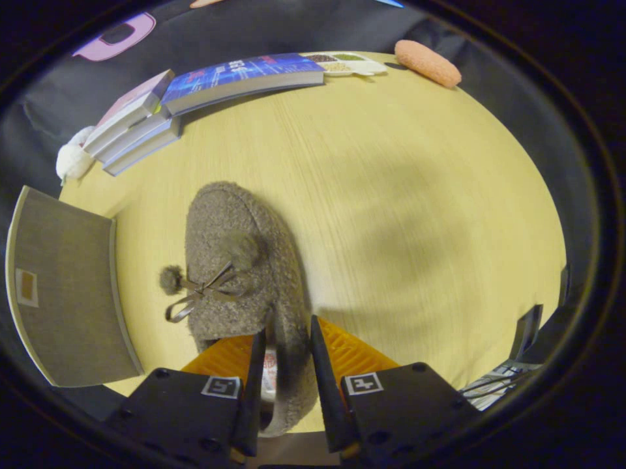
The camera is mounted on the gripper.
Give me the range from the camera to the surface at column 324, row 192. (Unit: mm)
211 mm

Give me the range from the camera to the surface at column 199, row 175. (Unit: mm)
233 mm

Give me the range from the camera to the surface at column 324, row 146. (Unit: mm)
228 mm

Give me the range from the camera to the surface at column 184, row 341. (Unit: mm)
177 mm

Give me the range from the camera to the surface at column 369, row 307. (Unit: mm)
180 mm

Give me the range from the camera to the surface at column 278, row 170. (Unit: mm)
223 mm

